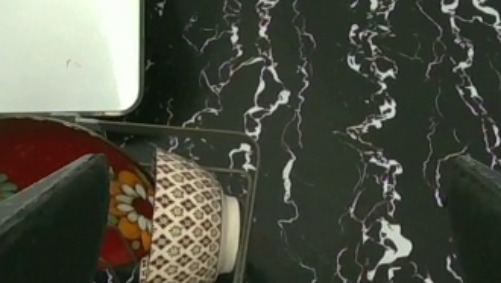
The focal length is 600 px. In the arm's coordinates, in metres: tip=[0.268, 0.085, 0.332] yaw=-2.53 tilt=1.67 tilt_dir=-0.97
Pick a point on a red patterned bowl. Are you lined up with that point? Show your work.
Red patterned bowl: at (6, 154)
Where the gripper would land, going straight down: below the picture
Gap right in the picture: about -0.206 m
Gap up in the picture: about 0.178 m
Picture right, in the arm's axes = (cos(yaw), sin(yaw)) = (cos(-2.53), sin(-2.53)) = (-0.819, -0.574)
Picture up, in the arm's axes = (-sin(yaw), cos(yaw)) = (0.574, -0.819)
Move = gap right * picture right + gap up * picture up = -0.206 * (-0.819, -0.574) + 0.178 * (0.574, -0.819) = (0.271, -0.028) m
Goal = tip + move = (0.268, 0.085) + (0.271, -0.028) = (0.539, 0.057) m
Distance to move = sqrt(0.271^2 + (-0.028)^2) = 0.272 m
Lined up (within 0.02 m)? 0.272 >= 0.02, so no
